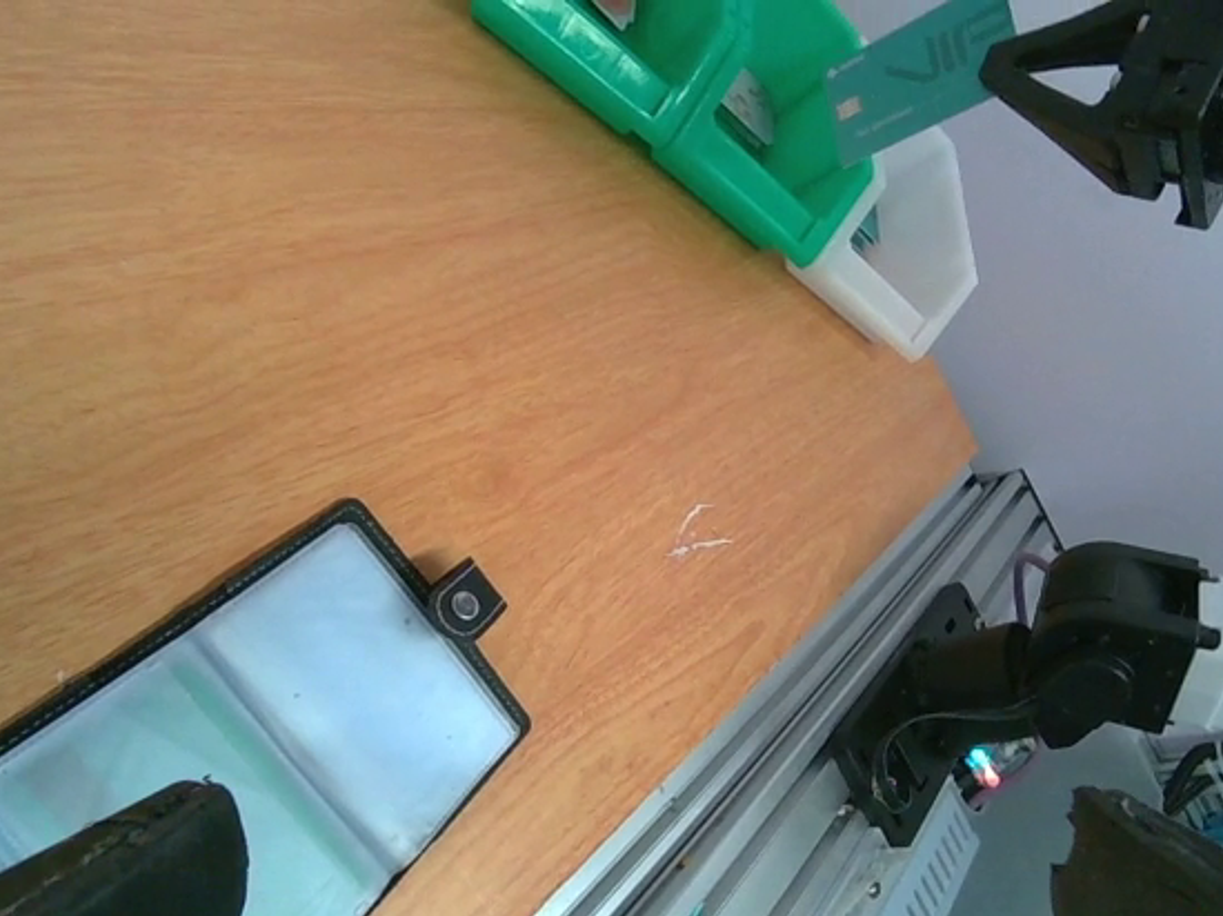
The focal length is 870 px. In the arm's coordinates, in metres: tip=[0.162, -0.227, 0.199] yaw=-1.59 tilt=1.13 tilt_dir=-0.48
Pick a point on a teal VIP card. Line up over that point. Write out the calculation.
Teal VIP card: pixel (912, 78)
Going straight down, the gripper lands at: (134, 912)
Error right in the picture: about 0.183 m
Error up in the picture: about 0.345 m
Picture right, in the arm's axes = (cos(yaw), sin(yaw)) = (cos(-1.59), sin(-1.59)) = (-0.019, -1.000)
Picture up, in the arm's axes = (-sin(yaw), cos(yaw)) = (1.000, -0.019)
Move = error right * picture right + error up * picture up = 0.183 * (-0.019, -1.000) + 0.345 * (1.000, -0.019) = (0.342, -0.190) m
Target = tip + move = (0.162, -0.227) + (0.342, -0.190) = (0.504, -0.417) m
Length of the move = sqrt(0.342^2 + (-0.190)^2) = 0.391 m
Lined up already (within 0.02 m)? 0.391 >= 0.02, so no
